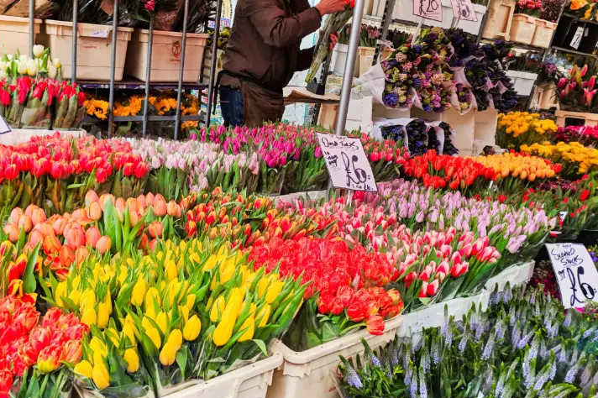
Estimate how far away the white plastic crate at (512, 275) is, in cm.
173.4
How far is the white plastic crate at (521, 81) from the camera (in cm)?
511.7
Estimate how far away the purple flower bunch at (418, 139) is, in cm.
308.4
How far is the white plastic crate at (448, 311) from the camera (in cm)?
133.9
